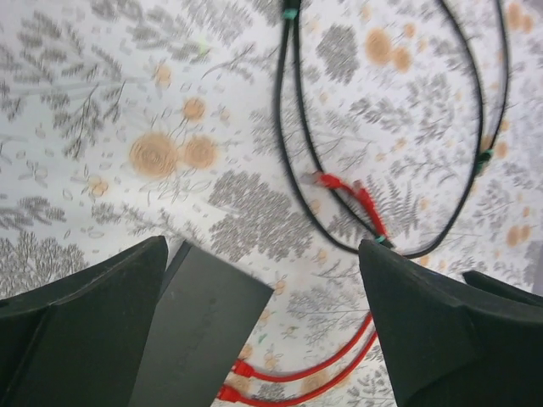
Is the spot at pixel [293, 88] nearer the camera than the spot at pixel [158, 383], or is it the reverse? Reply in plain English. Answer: Of the spot at pixel [293, 88] and the spot at pixel [158, 383], the camera is closer to the spot at pixel [158, 383].
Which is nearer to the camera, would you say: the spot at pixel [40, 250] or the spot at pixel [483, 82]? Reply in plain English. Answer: Comparing the spot at pixel [40, 250] with the spot at pixel [483, 82], the nearer to the camera is the spot at pixel [40, 250].
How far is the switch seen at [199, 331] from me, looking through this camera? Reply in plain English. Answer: The switch seen at [199, 331] lies at roughly 29.9 centimetres from the camera.
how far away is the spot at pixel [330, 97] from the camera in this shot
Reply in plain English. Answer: The distance between the lens and the spot at pixel [330, 97] is 36.6 centimetres.
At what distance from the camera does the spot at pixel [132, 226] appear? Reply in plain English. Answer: The z-distance from the camera to the spot at pixel [132, 226] is 28.7 centimetres.
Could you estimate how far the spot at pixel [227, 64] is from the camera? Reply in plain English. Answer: The depth of the spot at pixel [227, 64] is 30.9 centimetres.
